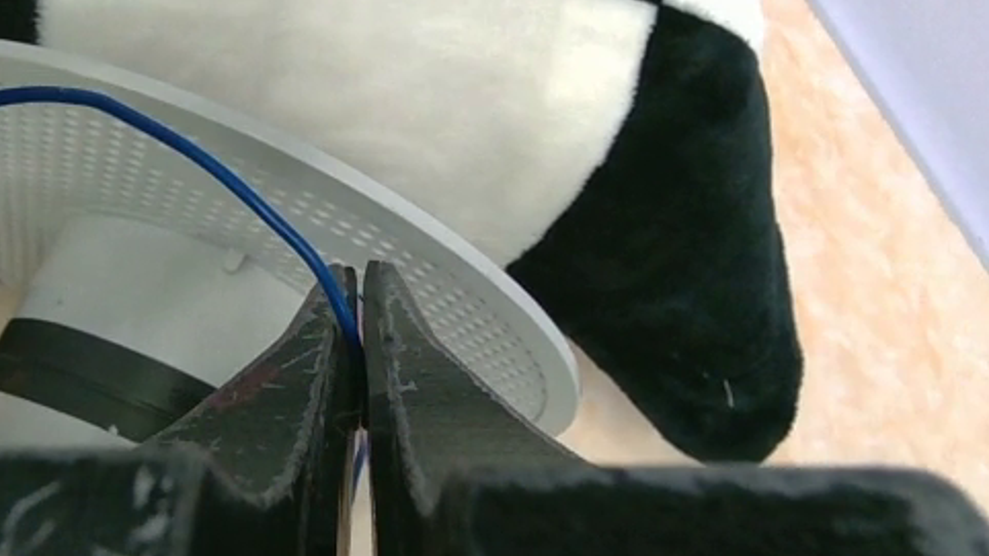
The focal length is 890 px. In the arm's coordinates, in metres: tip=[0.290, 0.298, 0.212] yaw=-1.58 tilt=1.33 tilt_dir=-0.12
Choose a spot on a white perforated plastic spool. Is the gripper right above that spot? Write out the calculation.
White perforated plastic spool: pixel (31, 167)
Where the gripper would land: (149, 436)
Offset right in the picture ≈ -0.054 m
Offset up in the picture ≈ 0.039 m
Picture right, in the arm's axes = (cos(yaw), sin(yaw)) = (cos(-1.58), sin(-1.58)) = (-0.009, -1.000)
Picture up, in the arm's axes = (-sin(yaw), cos(yaw)) = (1.000, -0.009)
Move = offset right × picture right + offset up × picture up = -0.054 × (-0.009, -1.000) + 0.039 × (1.000, -0.009) = (0.039, 0.054) m
New position = tip + move = (0.290, 0.298) + (0.039, 0.054) = (0.329, 0.352) m
Distance to move = √(0.039² + 0.054²) = 0.067 m
Lined up (within 0.02 m)? 0.067 ≥ 0.02, so no
